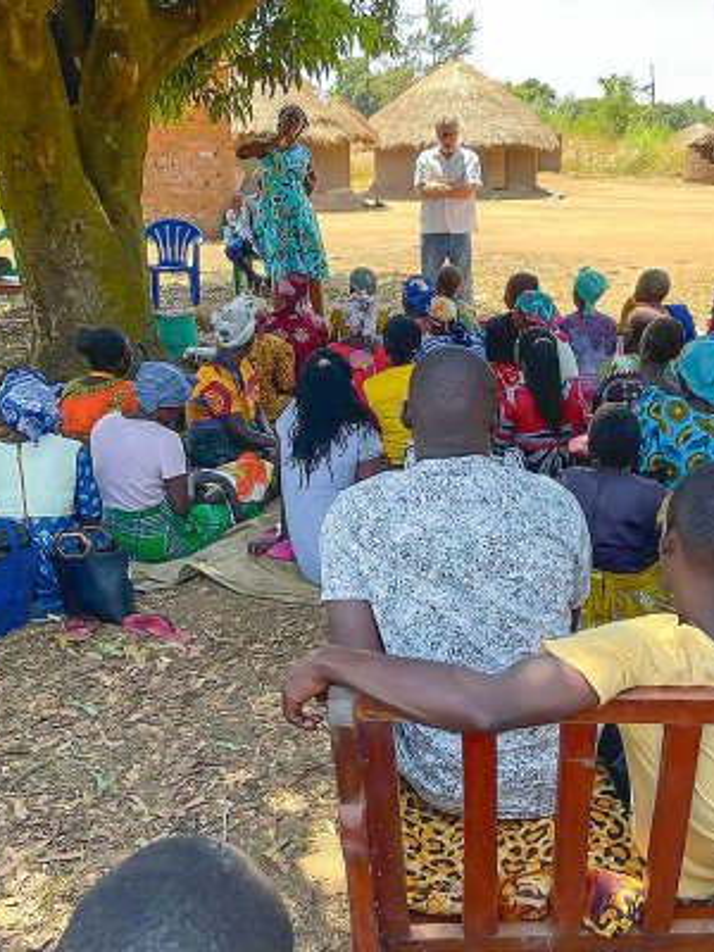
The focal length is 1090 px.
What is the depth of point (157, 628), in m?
4.508
